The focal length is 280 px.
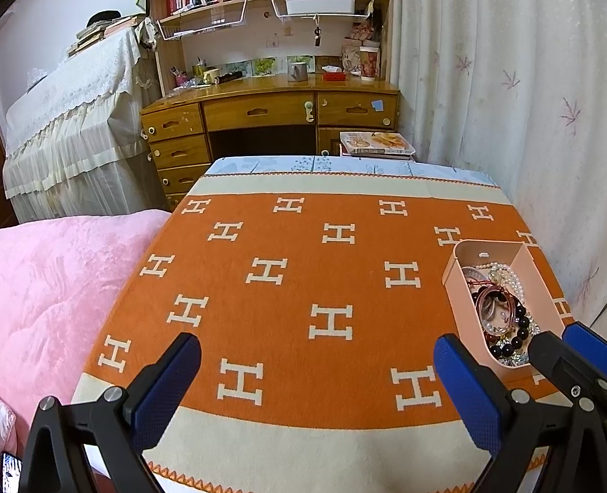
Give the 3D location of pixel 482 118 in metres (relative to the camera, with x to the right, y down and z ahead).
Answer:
(0.434, -0.321, 0.522)

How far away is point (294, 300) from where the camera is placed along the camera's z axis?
317 mm

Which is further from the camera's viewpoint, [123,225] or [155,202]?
[155,202]

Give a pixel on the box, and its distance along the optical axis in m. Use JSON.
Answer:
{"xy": [487, 245], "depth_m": 0.308}

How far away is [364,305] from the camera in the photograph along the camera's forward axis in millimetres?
307

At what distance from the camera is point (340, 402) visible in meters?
0.23

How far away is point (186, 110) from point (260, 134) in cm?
37.0

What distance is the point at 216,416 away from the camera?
0.22 meters

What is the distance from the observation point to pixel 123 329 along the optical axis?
29.1 cm

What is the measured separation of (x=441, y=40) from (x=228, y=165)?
2.338 feet

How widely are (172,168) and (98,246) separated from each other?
75.8 centimetres

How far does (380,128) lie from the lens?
3.522 ft

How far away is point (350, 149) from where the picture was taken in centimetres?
87.2

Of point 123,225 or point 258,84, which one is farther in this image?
point 258,84

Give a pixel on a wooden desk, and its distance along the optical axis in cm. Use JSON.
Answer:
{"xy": [271, 110], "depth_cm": 105.9}

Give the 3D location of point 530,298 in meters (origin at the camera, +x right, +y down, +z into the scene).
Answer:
(0.301, 0.067, 0.271)

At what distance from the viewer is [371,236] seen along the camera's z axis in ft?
1.29

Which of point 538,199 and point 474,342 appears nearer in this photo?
point 474,342

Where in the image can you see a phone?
(10, 479)

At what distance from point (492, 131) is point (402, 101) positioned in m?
0.59
